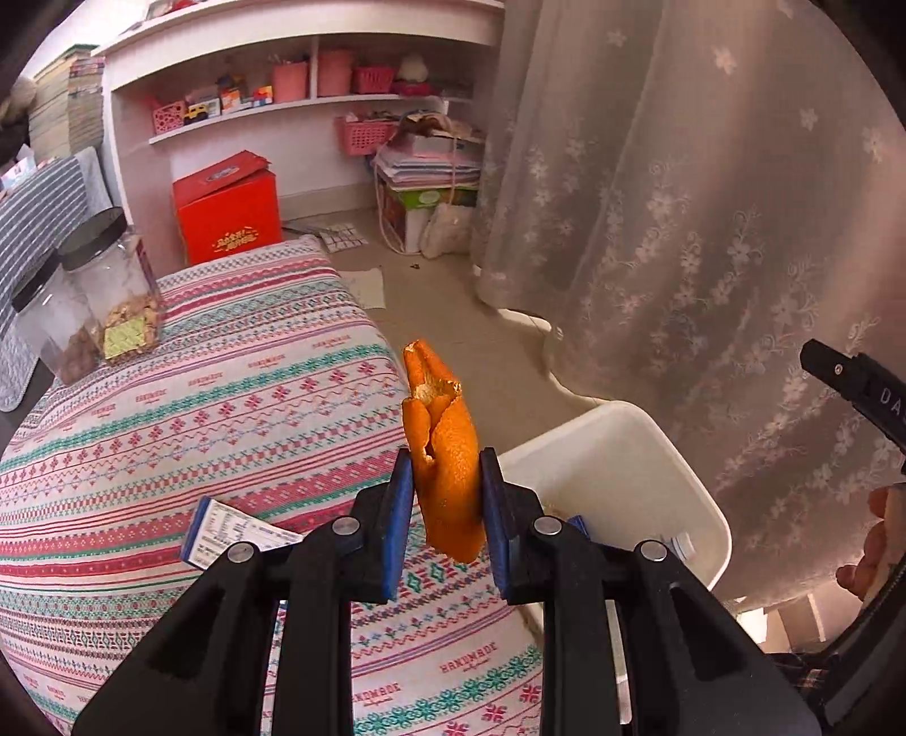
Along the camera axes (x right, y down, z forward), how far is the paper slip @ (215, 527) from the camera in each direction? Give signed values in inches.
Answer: [-6.5, 4.3, 7.6]
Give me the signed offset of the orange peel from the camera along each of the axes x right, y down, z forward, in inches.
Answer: [-0.1, 0.8, 4.2]
